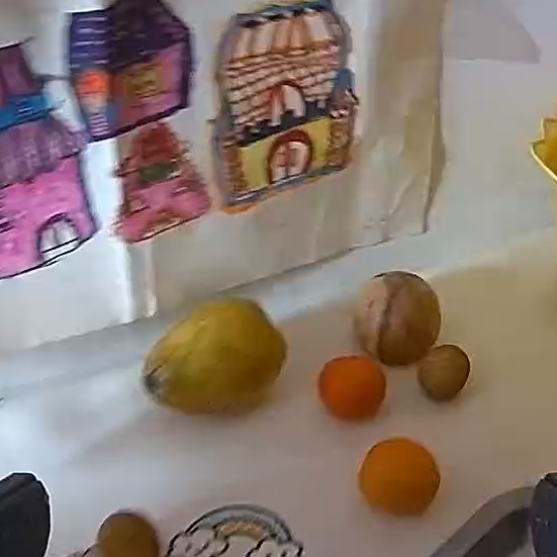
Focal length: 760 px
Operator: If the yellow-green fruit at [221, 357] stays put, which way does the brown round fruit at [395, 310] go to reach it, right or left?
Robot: left
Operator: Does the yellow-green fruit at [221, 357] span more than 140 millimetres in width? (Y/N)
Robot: N
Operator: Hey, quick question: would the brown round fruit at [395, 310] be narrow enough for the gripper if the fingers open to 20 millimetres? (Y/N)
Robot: N
